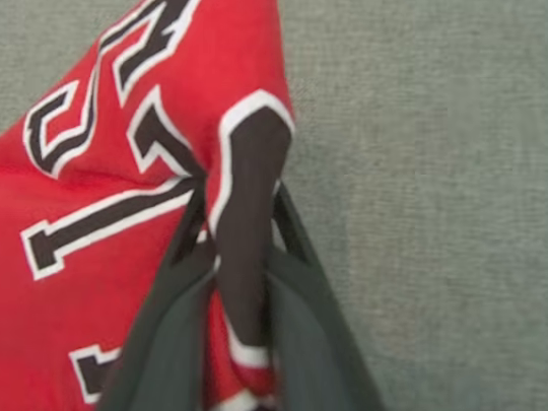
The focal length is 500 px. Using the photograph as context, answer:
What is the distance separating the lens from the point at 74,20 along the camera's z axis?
0.221m

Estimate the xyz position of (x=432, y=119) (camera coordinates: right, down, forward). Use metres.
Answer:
(0.061, -0.034, 0.199)

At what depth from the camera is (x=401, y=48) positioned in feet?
0.689

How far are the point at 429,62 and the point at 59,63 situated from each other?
0.161 m

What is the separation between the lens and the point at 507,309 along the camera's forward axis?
0.179m

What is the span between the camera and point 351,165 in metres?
0.195

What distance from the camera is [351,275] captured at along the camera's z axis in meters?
0.183

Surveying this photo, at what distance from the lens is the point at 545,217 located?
0.613 ft

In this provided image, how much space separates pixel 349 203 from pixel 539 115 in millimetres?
80

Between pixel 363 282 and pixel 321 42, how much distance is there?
0.102 metres

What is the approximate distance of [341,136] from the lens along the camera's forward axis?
198 millimetres

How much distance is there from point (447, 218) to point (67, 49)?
0.176 metres

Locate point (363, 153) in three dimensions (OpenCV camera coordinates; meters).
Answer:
(0.034, -0.020, 0.196)

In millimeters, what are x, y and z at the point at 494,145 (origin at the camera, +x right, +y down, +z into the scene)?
(82, -23, 195)

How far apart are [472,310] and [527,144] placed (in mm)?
66

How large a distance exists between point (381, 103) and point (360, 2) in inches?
2.03

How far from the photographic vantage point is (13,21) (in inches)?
8.78

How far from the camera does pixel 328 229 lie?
18.7 cm
